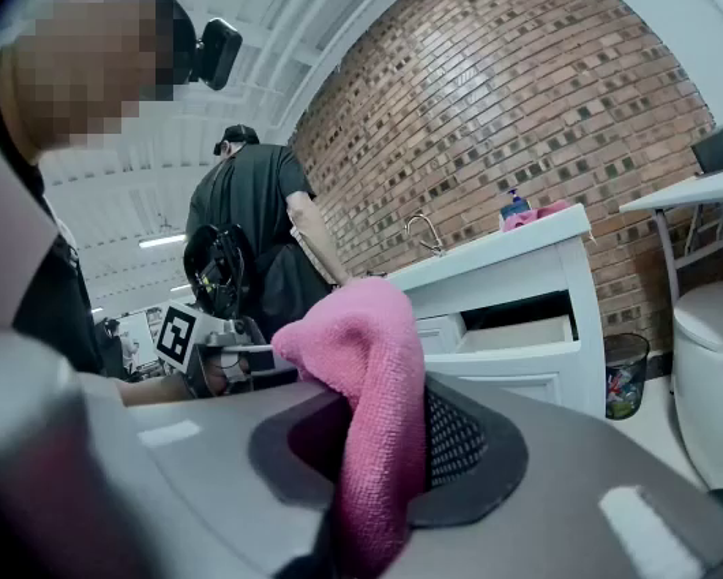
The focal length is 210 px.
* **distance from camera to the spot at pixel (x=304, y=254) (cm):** 63
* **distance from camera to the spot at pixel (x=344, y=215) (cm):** 142
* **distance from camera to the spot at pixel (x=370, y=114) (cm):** 100
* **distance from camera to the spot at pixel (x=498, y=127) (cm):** 57
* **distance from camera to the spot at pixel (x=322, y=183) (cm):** 152
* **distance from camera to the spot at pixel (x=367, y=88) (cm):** 95
